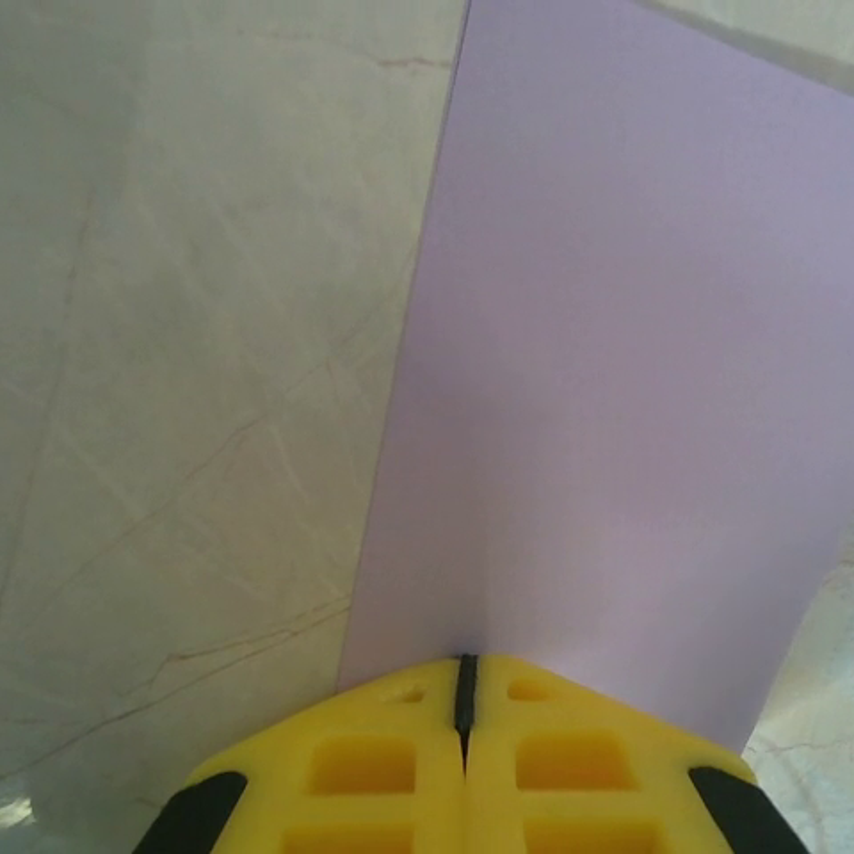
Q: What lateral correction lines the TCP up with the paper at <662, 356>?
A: 25 millimetres right.
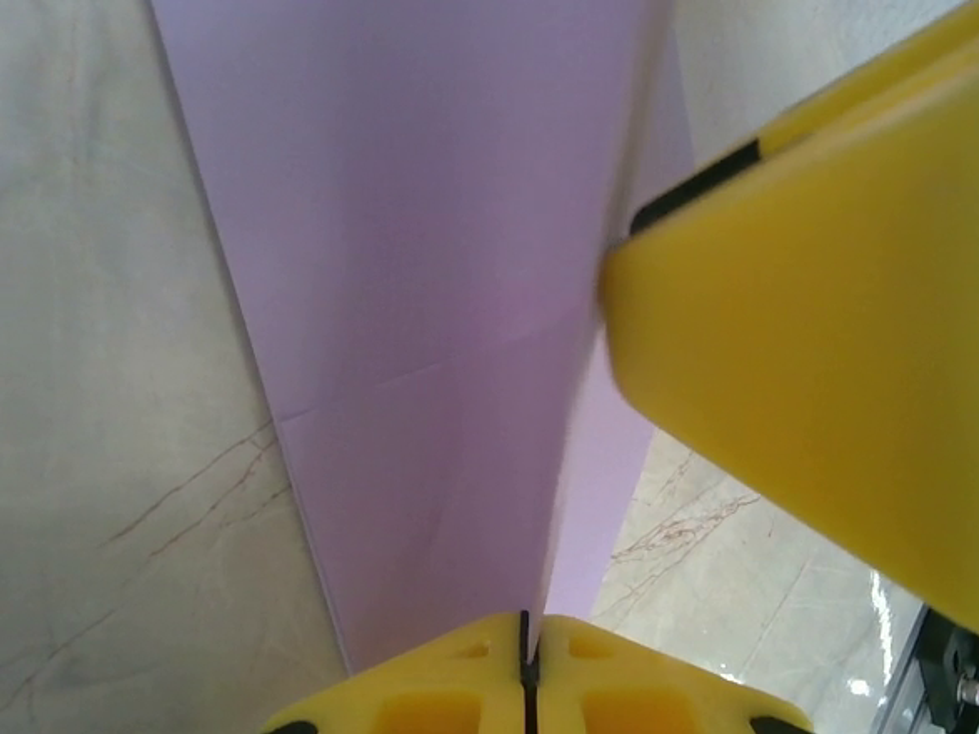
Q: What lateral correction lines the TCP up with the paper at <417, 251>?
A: 16 millimetres left.
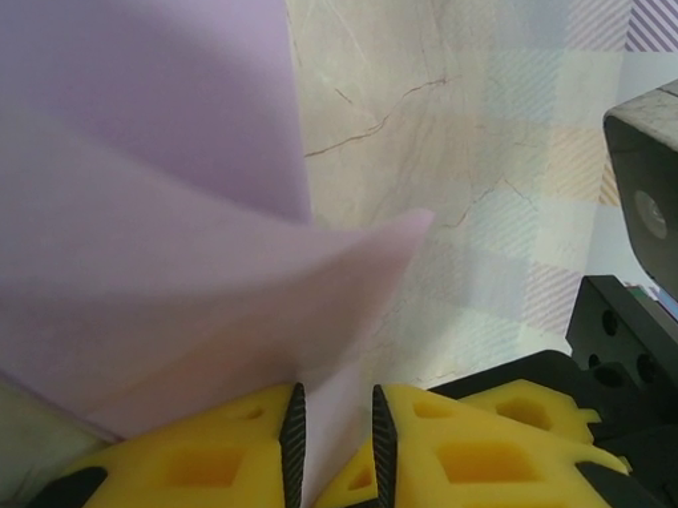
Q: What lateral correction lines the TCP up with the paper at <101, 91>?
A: 28 millimetres left.
